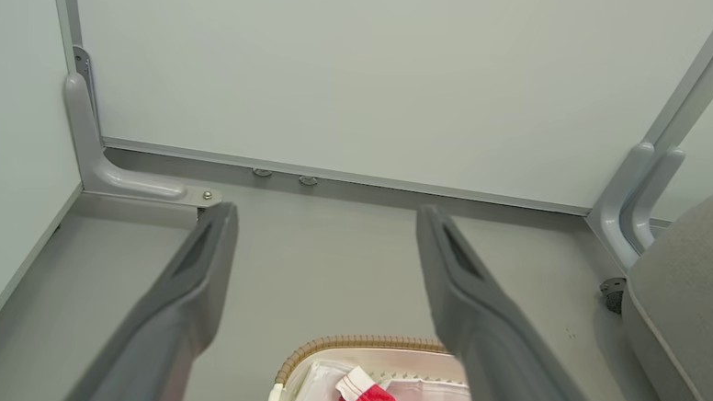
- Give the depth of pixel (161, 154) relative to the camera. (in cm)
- About 76.6 centimeters
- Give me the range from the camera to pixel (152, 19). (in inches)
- About 24.8 inches
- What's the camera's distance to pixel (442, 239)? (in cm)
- About 9.6 centimeters
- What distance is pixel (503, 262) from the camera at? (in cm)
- About 85.3 centimeters
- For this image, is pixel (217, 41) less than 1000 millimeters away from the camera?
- Yes
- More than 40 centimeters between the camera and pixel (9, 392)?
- Yes
